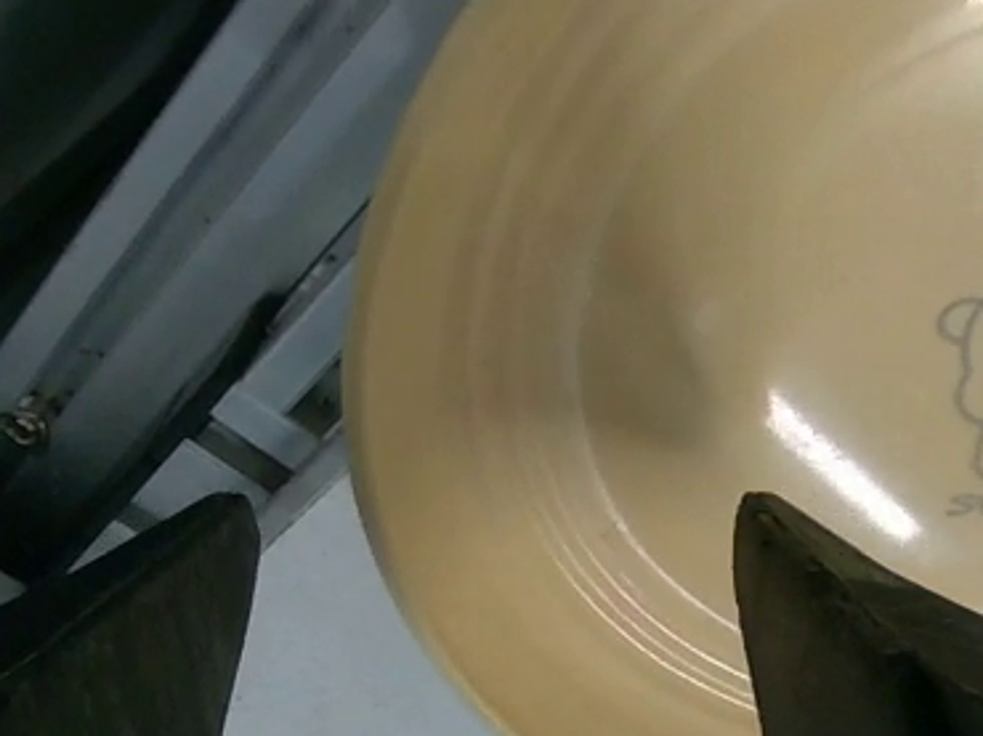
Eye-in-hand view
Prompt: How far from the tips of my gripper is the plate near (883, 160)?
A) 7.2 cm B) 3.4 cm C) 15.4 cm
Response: A) 7.2 cm

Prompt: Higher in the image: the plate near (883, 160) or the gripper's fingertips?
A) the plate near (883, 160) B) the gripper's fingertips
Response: A) the plate near (883, 160)

